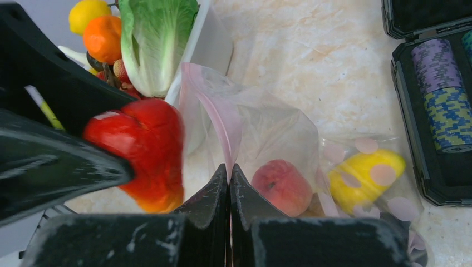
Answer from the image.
Input: Measured from the camera's view, what's the offset of the yellow mango-like fruit at x=361, y=193 from the case at x=420, y=21 in left/right, up/down and forward/back?
Output: Left 3.6 in; down 8.7 in; back 0.9 in.
Input: Is the yellow mango-like fruit at x=361, y=193 narrow enough for a parallel gripper with a 4 in stroke? Write 1 for yes and 0 for no.
Output: 1
